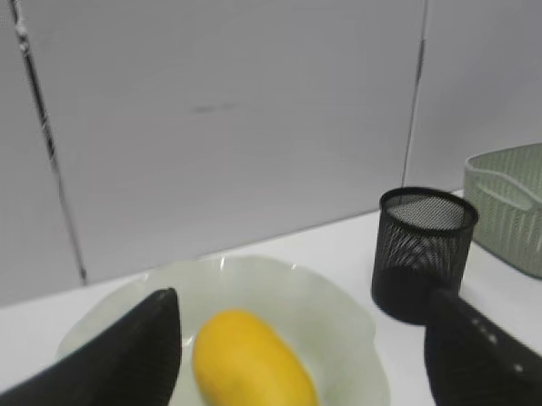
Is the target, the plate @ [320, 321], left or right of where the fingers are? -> right
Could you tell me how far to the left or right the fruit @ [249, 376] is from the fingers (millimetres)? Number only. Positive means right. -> -29
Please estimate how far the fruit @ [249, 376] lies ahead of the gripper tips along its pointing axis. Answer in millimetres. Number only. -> 123
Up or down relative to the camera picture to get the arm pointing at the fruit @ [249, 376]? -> down
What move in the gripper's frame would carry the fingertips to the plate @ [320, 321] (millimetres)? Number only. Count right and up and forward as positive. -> [19, -137, 193]
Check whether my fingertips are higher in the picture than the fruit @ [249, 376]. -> yes
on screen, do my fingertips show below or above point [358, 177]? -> below
